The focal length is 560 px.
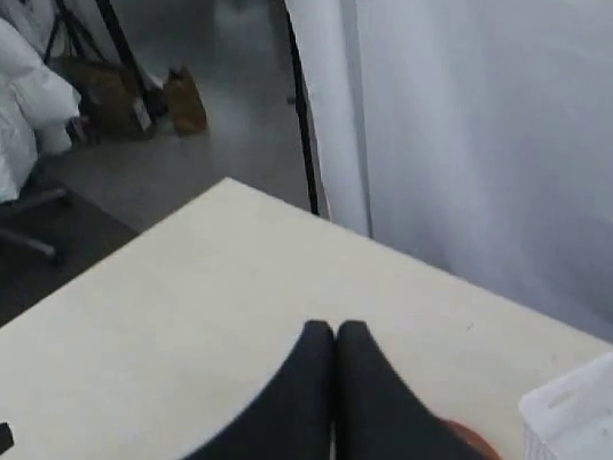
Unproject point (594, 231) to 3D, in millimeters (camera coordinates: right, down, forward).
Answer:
(537, 2, 1050)

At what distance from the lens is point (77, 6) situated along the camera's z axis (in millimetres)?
2768

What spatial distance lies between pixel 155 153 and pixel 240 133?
0.43 meters

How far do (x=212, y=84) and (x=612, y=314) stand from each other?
2756mm

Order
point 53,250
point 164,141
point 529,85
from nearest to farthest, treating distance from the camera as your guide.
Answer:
point 529,85
point 53,250
point 164,141

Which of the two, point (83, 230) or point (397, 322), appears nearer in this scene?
point (397, 322)

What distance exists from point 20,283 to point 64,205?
0.49 m

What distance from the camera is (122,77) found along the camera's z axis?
8.963 ft

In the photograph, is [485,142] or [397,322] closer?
[397,322]

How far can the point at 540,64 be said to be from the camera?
37.70 inches

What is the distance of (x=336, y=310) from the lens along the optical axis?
85.3 cm

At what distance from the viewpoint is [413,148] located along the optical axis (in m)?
1.17

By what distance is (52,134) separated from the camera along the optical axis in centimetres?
223.7

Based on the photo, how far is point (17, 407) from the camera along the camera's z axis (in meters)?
0.77

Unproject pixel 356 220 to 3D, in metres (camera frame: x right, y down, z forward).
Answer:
(0.122, -0.022, 1.359)

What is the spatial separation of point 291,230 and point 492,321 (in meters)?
0.37

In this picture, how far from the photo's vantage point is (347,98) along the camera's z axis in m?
1.17

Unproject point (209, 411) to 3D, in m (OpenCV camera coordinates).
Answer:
(-0.122, 0.228, 0.722)

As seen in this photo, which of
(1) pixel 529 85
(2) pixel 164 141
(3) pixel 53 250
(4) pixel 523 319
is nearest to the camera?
(4) pixel 523 319

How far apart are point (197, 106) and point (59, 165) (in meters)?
0.74

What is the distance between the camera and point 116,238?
7.699 feet

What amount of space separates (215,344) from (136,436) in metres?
0.16
